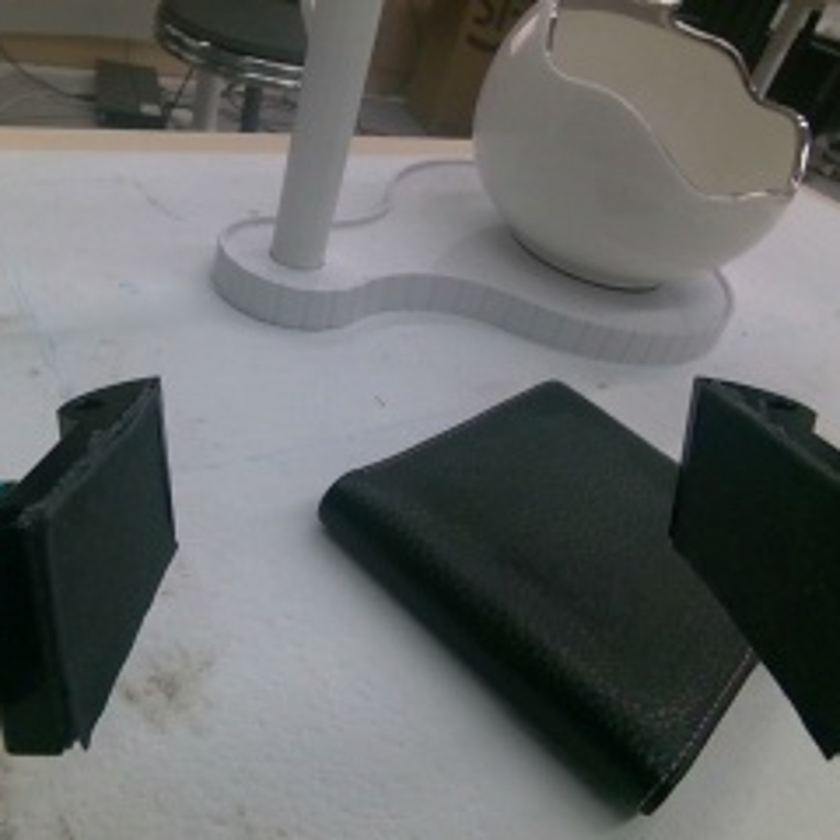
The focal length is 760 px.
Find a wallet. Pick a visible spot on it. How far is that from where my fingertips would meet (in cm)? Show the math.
Where the fingertips would meet: pixel (422, 470), depth ≈ 11.4 cm
Wallet: pixel (551, 568), depth ≈ 18.4 cm
Ahead = object depth − fingertip depth = 18.4 − 11.4 = 7.0 cm
Right of the fingertips ≈ 3.7 cm
Down from the fingertips ≈ 2.9 cm
Distance = √(ahead² + right² + down²) = √(7.0² + 3.7² + 2.9²) = 8.4 cm
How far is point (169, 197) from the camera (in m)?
0.323
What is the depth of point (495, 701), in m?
0.170
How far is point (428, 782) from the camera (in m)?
0.152
